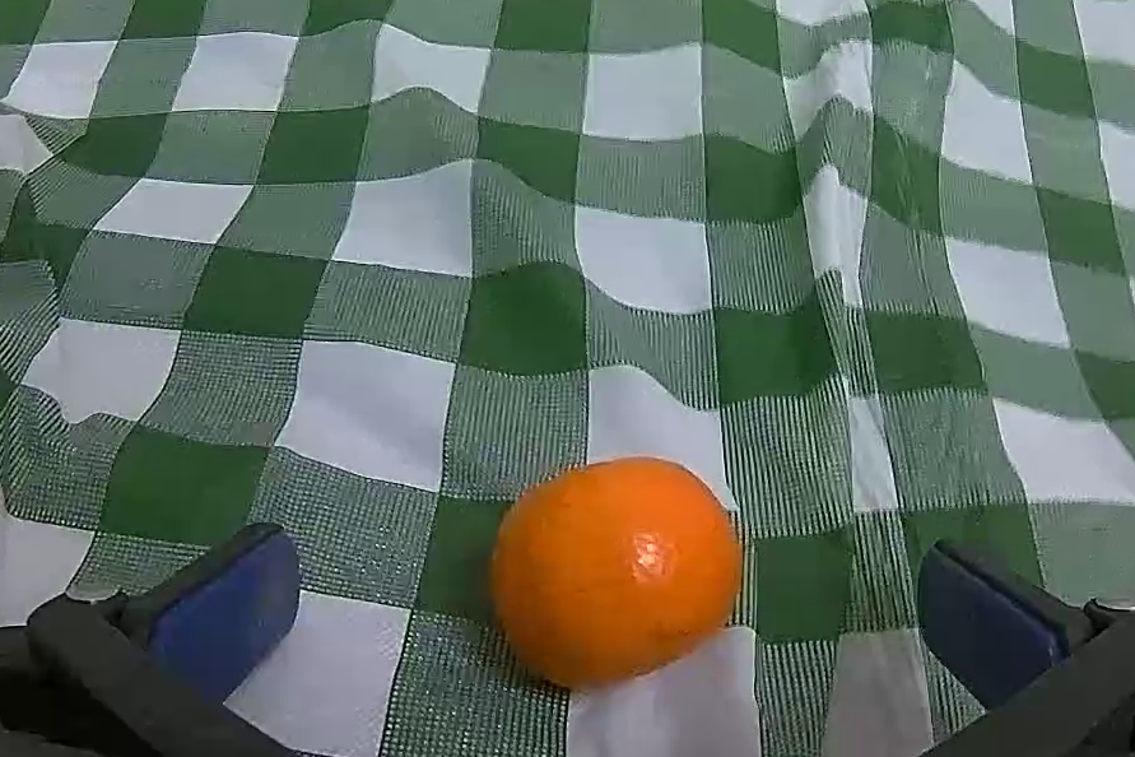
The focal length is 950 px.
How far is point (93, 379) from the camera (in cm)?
17.0
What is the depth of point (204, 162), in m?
0.231
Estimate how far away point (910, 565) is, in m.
0.162
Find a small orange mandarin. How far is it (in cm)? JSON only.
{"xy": [617, 565], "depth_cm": 13.2}
